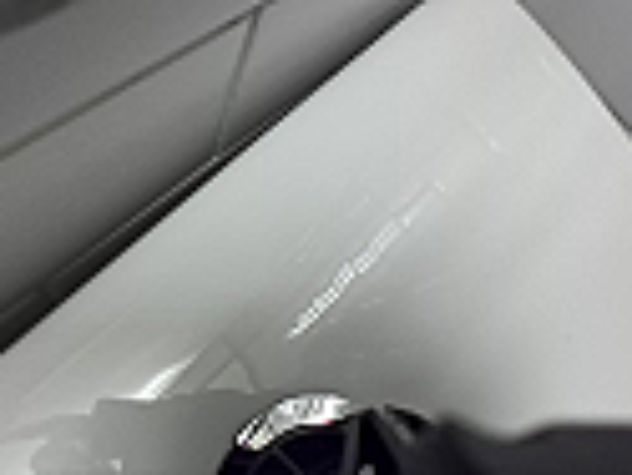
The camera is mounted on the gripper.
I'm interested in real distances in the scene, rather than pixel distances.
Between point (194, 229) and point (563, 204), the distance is 17 cm.
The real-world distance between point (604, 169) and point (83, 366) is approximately 24 cm.
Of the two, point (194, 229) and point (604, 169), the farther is point (604, 169).
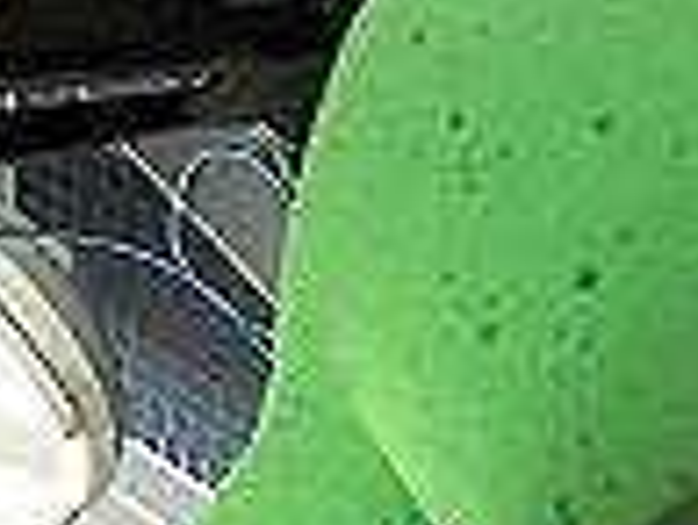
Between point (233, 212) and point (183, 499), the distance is 81 cm.
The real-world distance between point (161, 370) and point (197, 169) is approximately 62 cm.
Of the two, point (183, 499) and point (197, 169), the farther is point (183, 499).
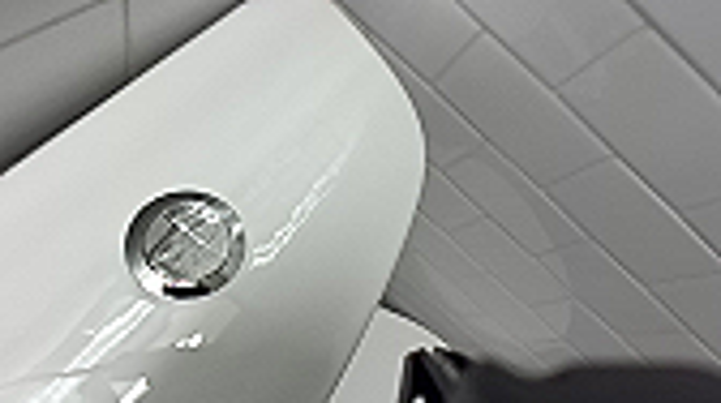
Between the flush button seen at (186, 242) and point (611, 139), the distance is 34 cm.
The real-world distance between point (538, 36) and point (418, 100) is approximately 12 cm.
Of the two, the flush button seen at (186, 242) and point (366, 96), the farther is point (366, 96).
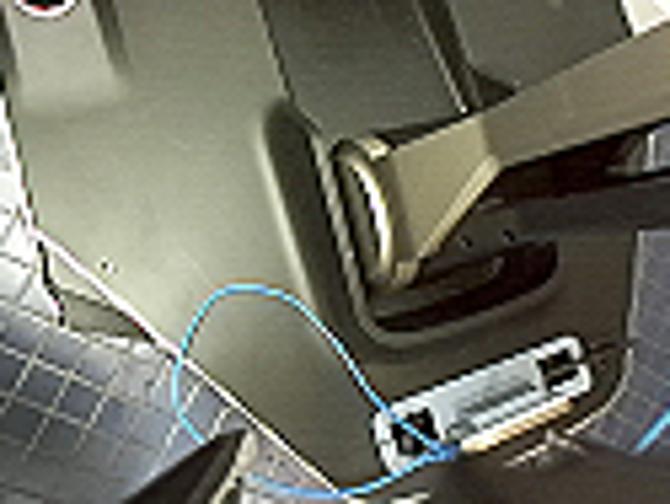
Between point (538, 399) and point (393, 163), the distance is 24 cm.
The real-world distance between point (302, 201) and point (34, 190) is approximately 20 cm.
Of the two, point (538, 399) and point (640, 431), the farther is point (640, 431).
